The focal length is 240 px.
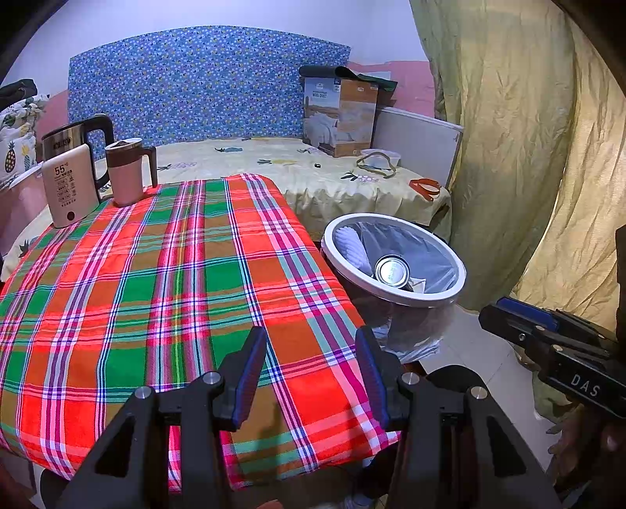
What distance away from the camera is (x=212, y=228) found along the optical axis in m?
0.345

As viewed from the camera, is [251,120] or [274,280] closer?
[274,280]

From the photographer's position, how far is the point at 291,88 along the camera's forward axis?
50.15 inches

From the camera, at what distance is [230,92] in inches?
44.76

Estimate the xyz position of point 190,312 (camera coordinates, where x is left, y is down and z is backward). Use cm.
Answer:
(11.9, 4.2, -21.9)

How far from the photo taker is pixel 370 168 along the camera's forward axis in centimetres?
113.5

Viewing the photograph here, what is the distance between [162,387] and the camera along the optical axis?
15.1cm

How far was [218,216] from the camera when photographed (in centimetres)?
37.9

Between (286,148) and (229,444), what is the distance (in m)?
1.441

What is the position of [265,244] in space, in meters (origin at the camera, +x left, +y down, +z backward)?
(0.061, -0.036, -0.328)

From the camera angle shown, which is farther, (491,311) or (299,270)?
(299,270)

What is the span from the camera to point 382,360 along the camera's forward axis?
89mm

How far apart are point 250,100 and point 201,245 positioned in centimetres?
141.1

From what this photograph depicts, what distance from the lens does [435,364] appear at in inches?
30.66

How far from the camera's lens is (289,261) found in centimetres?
30.7

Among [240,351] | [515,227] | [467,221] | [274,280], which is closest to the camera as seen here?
[240,351]

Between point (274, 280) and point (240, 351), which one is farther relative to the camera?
point (274, 280)

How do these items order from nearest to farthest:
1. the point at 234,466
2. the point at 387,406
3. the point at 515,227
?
the point at 387,406 < the point at 234,466 < the point at 515,227

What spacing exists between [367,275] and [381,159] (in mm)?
1062

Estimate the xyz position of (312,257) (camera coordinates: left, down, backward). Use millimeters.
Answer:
(-3, -18, -318)

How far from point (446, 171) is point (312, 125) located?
2.871 ft

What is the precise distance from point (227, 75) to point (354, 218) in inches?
54.42

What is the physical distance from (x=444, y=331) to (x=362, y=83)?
135.8cm
